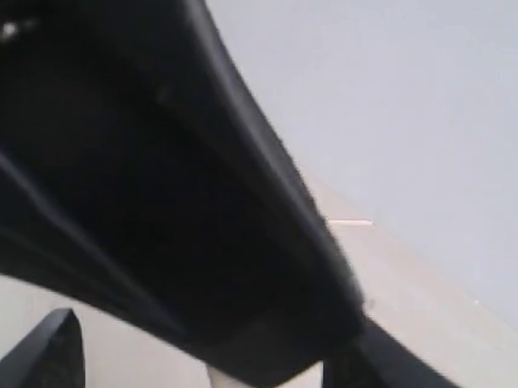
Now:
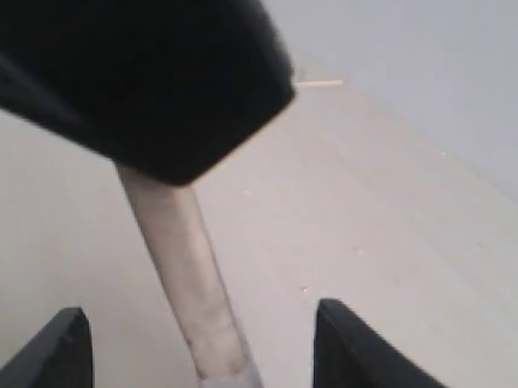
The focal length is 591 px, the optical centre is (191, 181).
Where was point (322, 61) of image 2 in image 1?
[349, 200]
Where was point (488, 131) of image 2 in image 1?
[517, 282]
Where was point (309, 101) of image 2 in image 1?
[337, 239]
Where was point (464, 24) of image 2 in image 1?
[488, 178]
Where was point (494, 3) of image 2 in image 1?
[516, 160]
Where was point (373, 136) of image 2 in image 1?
[401, 278]
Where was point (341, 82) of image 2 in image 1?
[369, 221]
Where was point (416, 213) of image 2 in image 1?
[448, 362]
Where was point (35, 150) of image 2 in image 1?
hidden
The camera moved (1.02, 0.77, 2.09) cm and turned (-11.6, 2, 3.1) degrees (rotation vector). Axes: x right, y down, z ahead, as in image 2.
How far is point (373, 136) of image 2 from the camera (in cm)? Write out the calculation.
In image 1: (401, 278)
Lens distortion: small
Corrected for the turn = (401, 278) rotated by (11.6, -2, -3.1) degrees = (378, 146)
Parallax in y = 146 - 136 = 10 px
Pixels from centre = 146 - 181 = -35 px
Depth = (focal length * move down - pixels from centre * move ahead) / parallax = (591 * 0.77 - (-35) * 2.09) / 10 = (455.07 - (-73.15)) / 10 = 528.22 / 10 = 52.8 cm
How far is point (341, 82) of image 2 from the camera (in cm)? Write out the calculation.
In image 1: (369, 221)
Lens distortion: small
Corrected for the turn = (369, 221) rotated by (11.6, -2, -3.1) degrees = (347, 92)
Parallax in y = 92 - 82 = 10 px
Pixels from centre = 92 - 181 = -89 px
Depth = (focal length * move down - pixels from centre * move ahead) / parallax = (591 * 0.77 - (-89) * 2.09) / 10 = (455.07 - (-186.01)) / 10 = 641.08 / 10 = 64.1 cm
